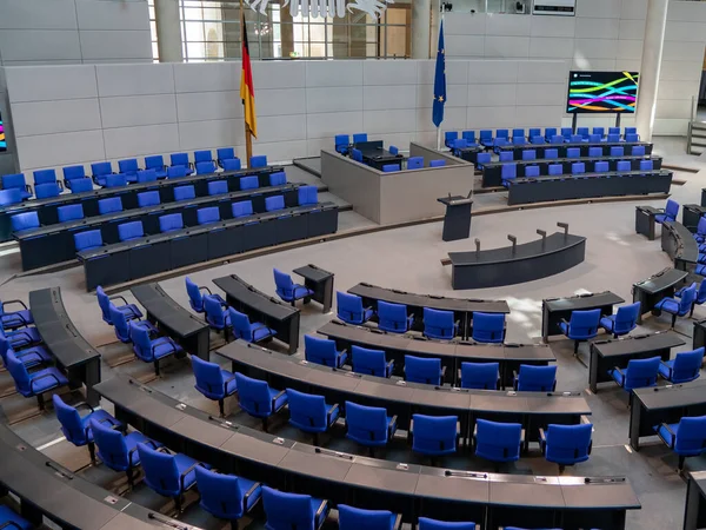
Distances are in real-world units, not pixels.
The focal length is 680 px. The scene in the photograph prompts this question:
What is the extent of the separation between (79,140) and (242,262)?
6.05 metres

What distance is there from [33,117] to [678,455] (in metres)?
14.6

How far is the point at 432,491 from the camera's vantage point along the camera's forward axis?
5.74 m

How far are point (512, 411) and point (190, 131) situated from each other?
43.9ft

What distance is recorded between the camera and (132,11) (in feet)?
57.3

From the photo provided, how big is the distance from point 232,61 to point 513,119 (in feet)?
31.5

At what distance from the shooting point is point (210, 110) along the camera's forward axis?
59.6 feet

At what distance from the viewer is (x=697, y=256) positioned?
12.0m

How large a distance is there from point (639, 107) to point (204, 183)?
1556cm

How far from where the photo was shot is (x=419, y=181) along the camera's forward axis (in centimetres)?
1540

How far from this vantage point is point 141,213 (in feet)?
43.3

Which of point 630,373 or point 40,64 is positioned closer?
point 630,373

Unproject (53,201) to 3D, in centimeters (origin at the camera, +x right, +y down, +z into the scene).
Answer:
(-584, -123, 1330)

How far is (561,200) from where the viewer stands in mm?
17469

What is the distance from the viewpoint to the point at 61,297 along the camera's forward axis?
10734 mm

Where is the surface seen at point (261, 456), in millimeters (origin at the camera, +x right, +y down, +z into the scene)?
(-832, 1744, 6219)

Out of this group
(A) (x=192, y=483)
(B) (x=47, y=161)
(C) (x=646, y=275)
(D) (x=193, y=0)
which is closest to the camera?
(A) (x=192, y=483)

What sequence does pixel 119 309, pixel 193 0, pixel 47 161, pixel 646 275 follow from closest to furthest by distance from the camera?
pixel 119 309, pixel 646 275, pixel 47 161, pixel 193 0

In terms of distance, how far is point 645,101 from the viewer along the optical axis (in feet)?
75.2

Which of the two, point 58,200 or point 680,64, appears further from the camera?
point 680,64

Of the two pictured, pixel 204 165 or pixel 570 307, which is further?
pixel 204 165

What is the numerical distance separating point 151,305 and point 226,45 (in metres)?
12.2

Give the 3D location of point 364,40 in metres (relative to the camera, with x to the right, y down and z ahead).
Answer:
(0.36, -7.12, 21.66)
